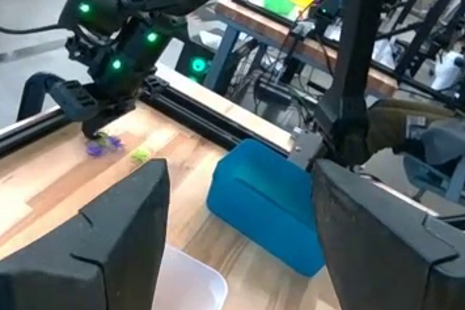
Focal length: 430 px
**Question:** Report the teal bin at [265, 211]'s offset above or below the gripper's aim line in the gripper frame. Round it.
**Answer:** down by 24 cm

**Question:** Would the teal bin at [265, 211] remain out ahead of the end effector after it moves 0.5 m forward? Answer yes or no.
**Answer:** no

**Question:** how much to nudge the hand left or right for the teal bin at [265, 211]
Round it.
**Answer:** right by 6 cm

